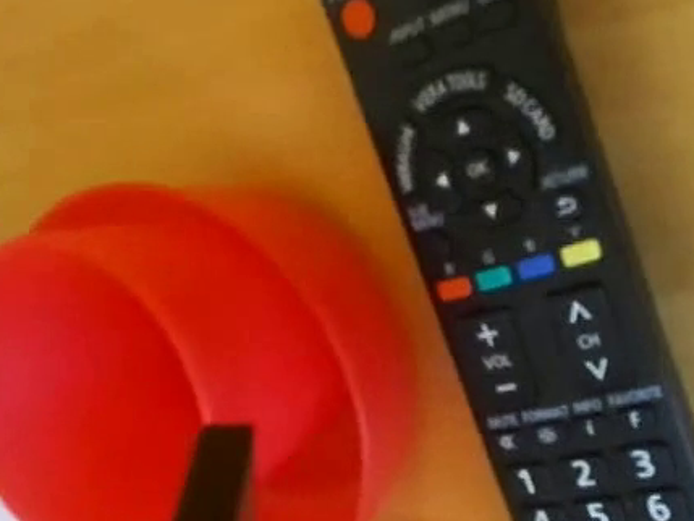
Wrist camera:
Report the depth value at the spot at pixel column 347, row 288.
roughly 272 mm

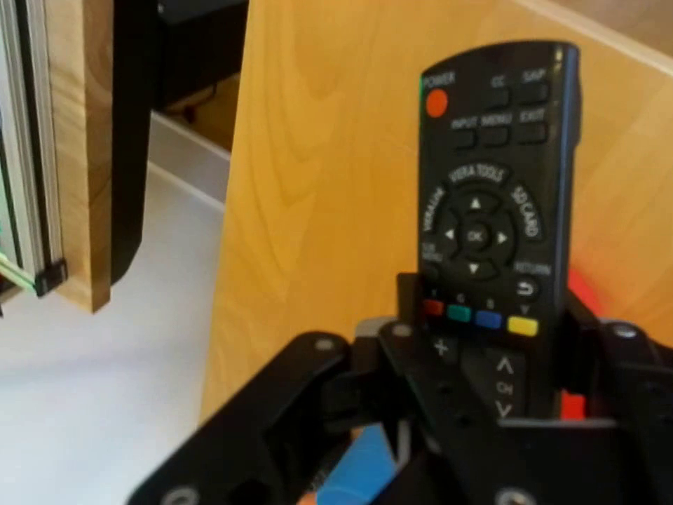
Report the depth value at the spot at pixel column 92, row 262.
roughly 594 mm

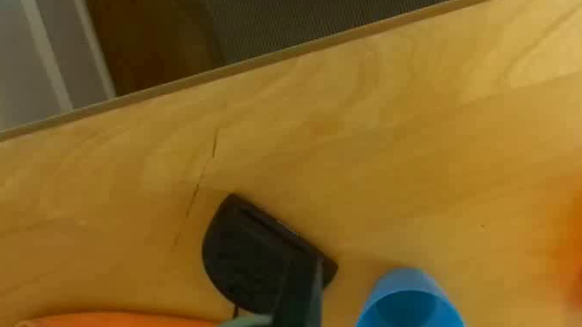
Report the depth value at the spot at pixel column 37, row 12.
roughly 1126 mm

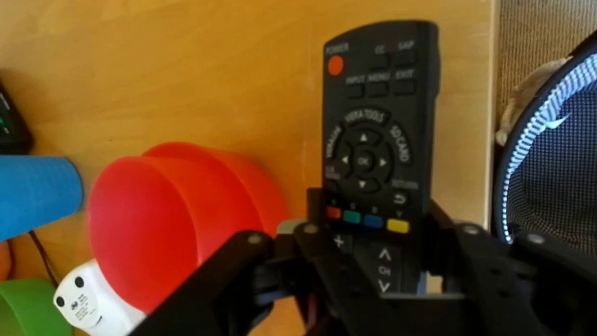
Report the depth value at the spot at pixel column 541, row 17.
roughly 780 mm

